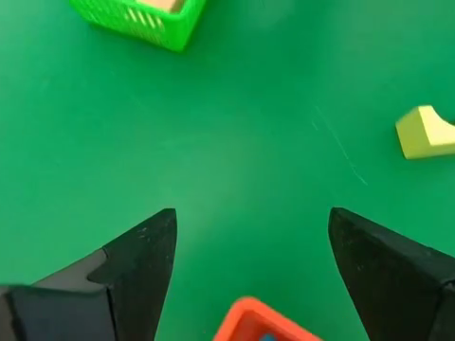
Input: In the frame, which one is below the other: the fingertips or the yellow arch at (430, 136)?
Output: The fingertips
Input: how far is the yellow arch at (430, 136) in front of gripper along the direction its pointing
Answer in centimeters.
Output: 10.9 centimeters
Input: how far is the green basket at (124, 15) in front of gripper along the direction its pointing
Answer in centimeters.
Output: 15.3 centimeters
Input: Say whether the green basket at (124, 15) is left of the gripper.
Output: Yes
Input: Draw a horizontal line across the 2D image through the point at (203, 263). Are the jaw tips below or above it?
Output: Above
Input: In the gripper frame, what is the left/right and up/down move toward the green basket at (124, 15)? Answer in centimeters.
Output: Left: 8.3 centimeters, then up: 8.8 centimeters
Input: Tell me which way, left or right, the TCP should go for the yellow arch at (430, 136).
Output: Right
